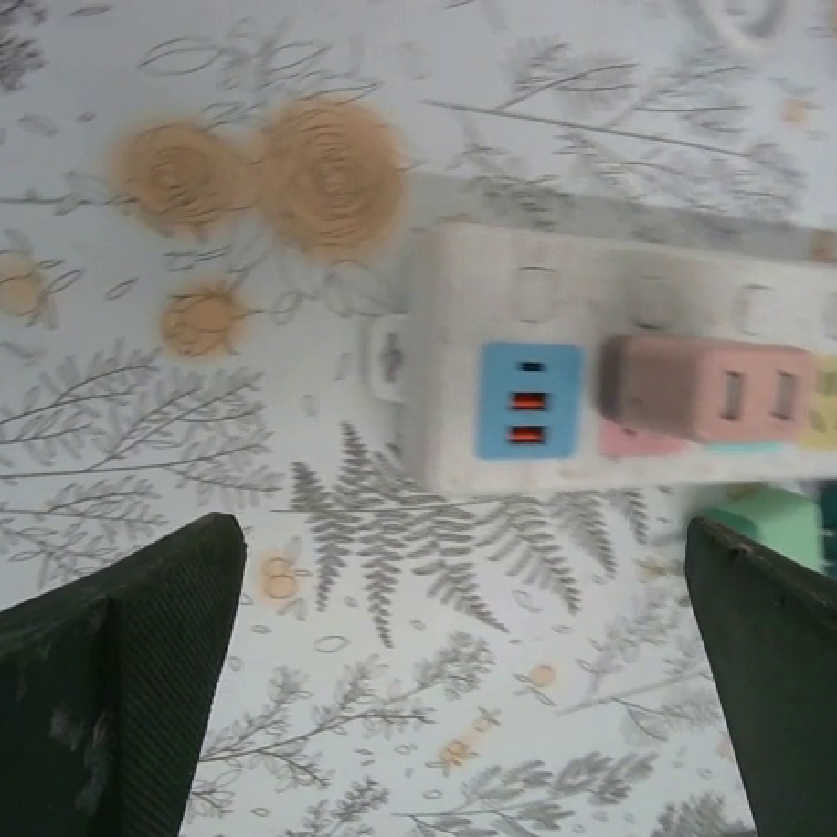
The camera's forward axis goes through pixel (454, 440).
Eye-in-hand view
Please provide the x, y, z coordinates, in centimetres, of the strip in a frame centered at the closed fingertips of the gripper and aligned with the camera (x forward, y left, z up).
(5.4, -0.6, 5.3)
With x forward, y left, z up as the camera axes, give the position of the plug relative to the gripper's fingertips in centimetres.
(3.1, -6.1, 3.1)
